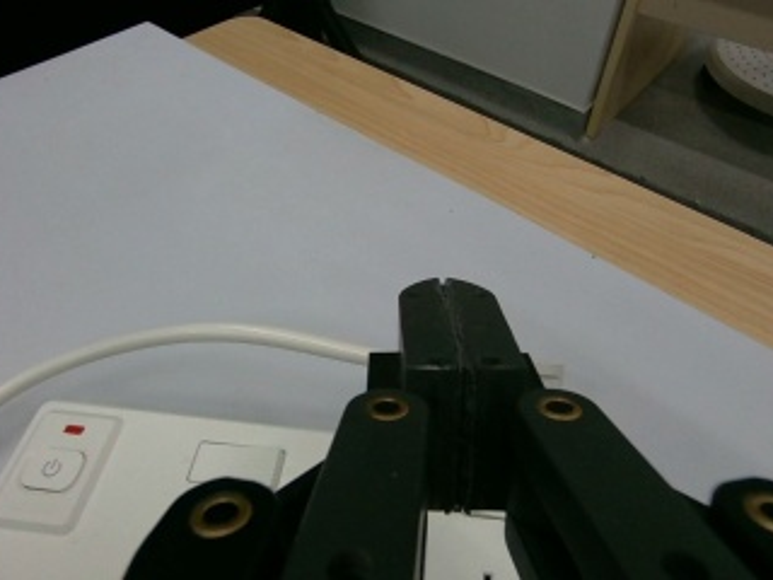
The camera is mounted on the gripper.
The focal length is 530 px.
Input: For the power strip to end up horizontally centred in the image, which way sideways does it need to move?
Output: right
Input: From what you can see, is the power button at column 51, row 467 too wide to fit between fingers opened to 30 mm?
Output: no
